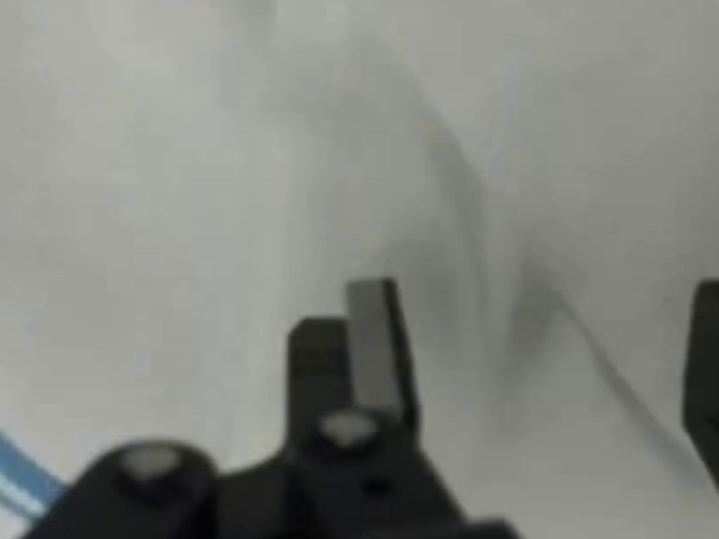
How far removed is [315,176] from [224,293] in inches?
1.22

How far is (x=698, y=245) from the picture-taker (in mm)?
214

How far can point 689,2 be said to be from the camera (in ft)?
0.68

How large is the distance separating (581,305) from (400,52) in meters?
0.05

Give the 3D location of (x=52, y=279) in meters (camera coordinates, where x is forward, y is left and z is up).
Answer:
(0.249, 0.059, -0.002)

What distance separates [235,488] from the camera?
124mm

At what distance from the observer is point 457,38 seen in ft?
0.68

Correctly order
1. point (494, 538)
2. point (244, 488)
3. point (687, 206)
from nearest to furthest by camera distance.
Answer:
point (494, 538)
point (244, 488)
point (687, 206)

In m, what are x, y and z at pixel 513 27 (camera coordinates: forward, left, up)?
(0.206, -0.024, 0.039)

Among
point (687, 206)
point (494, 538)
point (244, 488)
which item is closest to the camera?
point (494, 538)

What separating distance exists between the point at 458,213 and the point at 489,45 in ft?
0.09

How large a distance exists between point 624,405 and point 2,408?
0.12m

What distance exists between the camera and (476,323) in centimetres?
21.4

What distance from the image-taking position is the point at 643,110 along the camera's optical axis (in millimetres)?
209

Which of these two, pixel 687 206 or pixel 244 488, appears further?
pixel 687 206

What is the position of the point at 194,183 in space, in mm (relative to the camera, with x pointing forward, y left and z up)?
(240, 31, 16)

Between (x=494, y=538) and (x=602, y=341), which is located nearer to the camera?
(x=494, y=538)

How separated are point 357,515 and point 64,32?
0.15 meters

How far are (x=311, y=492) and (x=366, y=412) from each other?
0.48 inches

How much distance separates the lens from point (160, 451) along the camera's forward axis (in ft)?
0.39

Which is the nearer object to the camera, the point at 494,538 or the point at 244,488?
the point at 494,538

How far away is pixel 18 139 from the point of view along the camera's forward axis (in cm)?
24.3

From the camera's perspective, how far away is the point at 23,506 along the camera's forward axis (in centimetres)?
27.4
